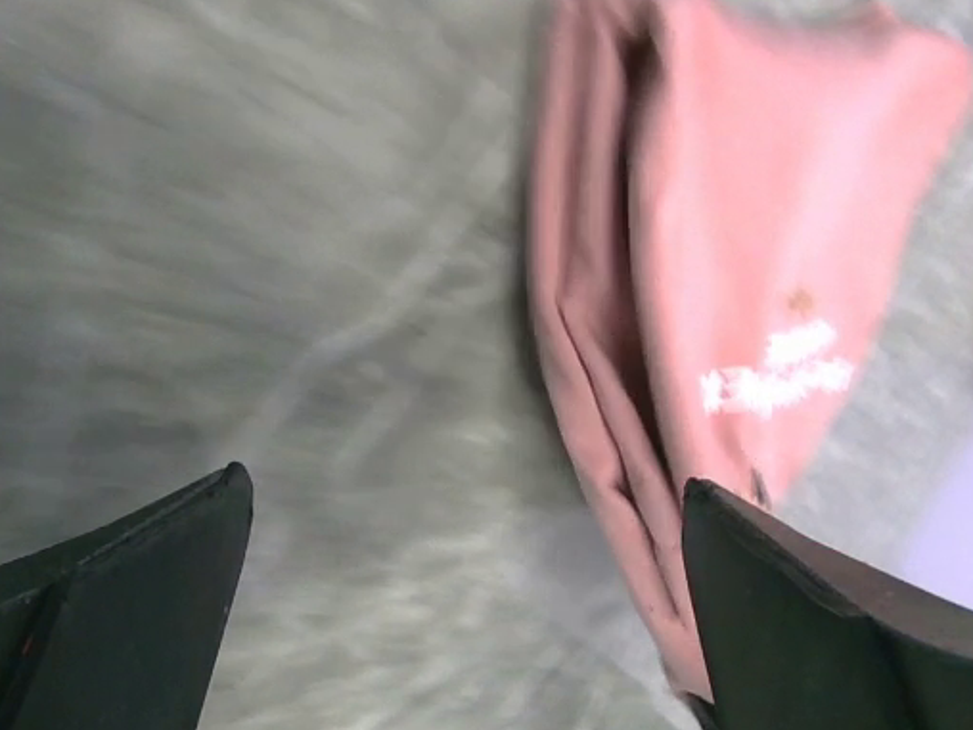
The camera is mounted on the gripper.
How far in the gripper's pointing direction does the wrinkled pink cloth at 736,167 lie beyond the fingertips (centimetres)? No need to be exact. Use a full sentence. Looking down the gripper's axis, the fingertips are behind the wrinkled pink cloth at 736,167 by 12cm.
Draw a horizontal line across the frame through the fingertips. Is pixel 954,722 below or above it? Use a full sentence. In the frame, pixel 954,722 is below the fingertips.
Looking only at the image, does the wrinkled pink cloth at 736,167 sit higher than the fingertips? Yes.
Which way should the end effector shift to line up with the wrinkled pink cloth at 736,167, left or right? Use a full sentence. Relative to the gripper, the wrinkled pink cloth at 736,167 is on the right.
